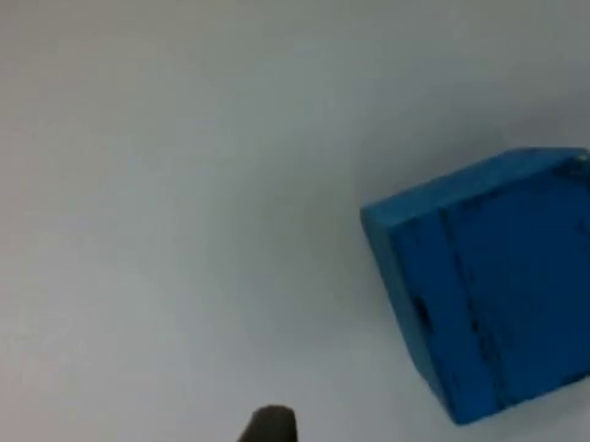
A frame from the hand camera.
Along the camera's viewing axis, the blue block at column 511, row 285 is 163 mm out.
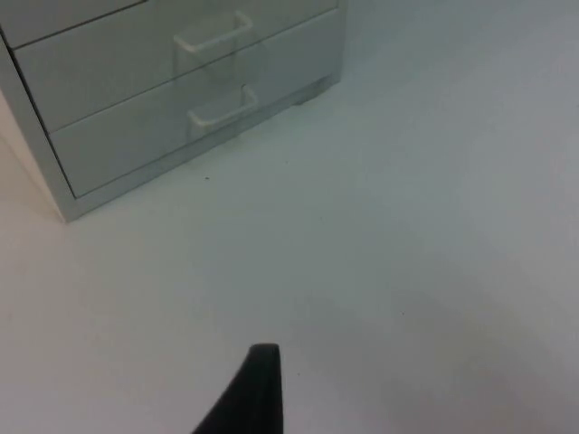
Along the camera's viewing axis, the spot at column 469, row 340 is 439 mm out.
